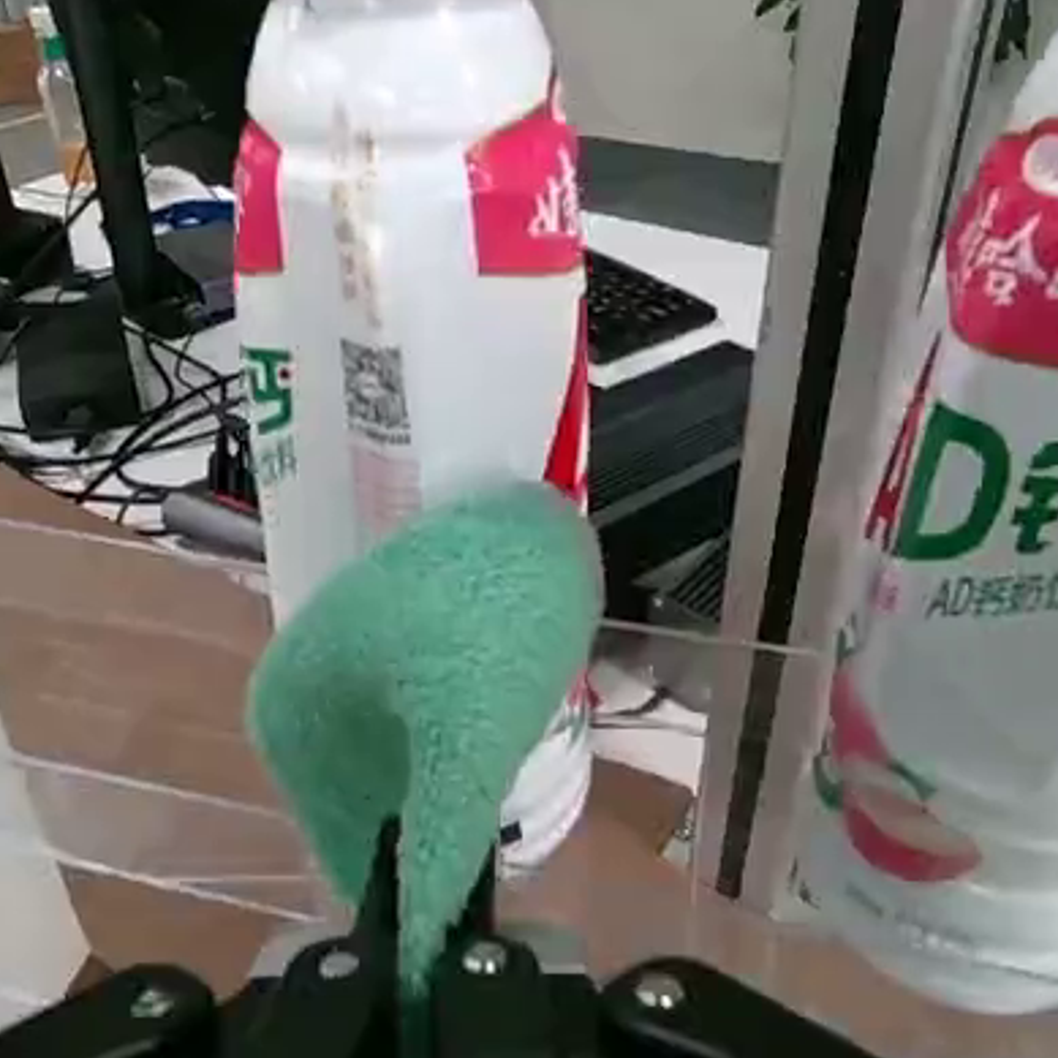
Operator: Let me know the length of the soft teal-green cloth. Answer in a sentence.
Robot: The span of the soft teal-green cloth along its longest direction is 6.4 cm.
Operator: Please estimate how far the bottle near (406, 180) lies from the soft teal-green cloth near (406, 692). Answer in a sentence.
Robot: distance from the bottle near (406, 180) to the soft teal-green cloth near (406, 692) is roughly 6.9 cm
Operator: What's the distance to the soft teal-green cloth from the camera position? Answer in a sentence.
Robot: The camera sees the soft teal-green cloth at a depth of 14.4 cm.
